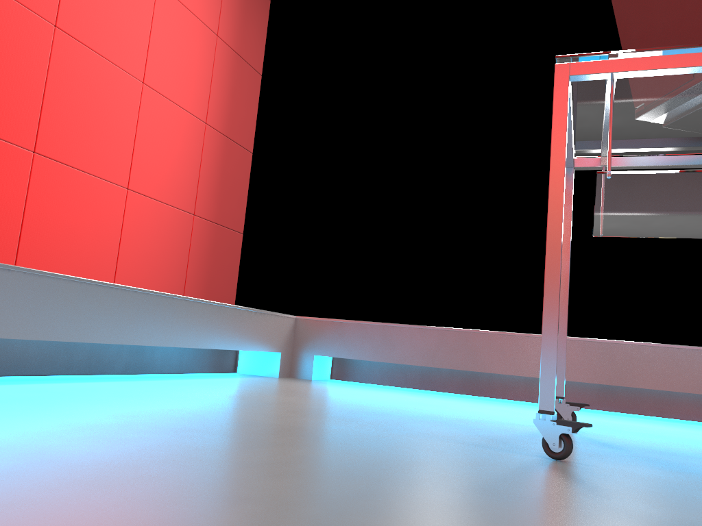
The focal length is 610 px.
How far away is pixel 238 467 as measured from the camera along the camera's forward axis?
2.30ft

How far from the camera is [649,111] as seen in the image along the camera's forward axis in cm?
126

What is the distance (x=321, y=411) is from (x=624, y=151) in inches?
38.0

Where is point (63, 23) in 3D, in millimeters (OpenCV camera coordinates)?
(-1111, -926, 2349)

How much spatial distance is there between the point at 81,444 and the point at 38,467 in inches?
5.5

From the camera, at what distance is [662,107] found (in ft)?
4.04

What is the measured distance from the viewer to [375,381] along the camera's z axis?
2.57m

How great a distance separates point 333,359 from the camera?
2651 mm

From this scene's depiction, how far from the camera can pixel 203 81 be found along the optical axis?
320 centimetres

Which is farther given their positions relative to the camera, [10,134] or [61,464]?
[10,134]

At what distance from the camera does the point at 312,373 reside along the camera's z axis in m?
2.46

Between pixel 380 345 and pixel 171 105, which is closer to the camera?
pixel 380 345

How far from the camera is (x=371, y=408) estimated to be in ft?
5.01

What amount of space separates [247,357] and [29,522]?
203cm

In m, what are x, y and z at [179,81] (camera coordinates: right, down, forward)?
(-0.85, -0.90, 3.02)

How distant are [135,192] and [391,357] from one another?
54.4 inches

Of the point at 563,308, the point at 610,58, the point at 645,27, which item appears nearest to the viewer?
the point at 610,58

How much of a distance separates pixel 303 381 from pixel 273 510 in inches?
72.1

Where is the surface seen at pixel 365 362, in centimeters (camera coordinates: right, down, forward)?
(6, 43, 260)

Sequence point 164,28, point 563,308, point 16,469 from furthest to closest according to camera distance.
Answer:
point 164,28 > point 563,308 > point 16,469

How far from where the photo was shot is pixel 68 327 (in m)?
1.42

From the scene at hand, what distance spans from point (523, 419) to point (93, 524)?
4.41 feet

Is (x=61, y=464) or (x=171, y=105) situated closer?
(x=61, y=464)
